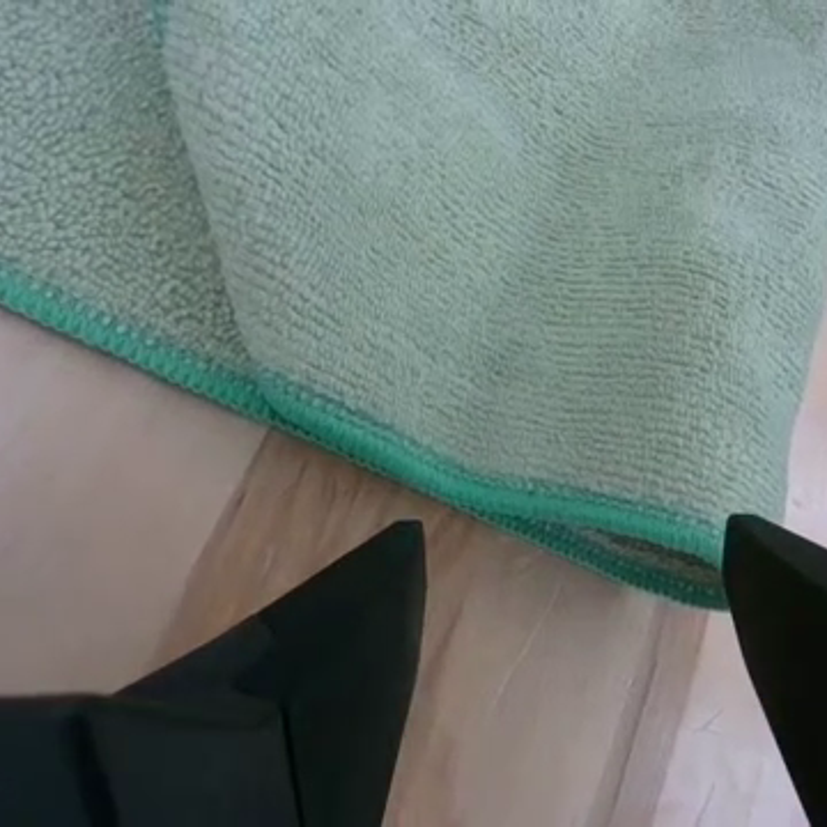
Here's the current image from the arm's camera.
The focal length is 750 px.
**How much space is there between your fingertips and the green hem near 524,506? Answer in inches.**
0.9

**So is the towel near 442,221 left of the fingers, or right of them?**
left

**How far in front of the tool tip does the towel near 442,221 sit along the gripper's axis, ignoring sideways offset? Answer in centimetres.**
4.7

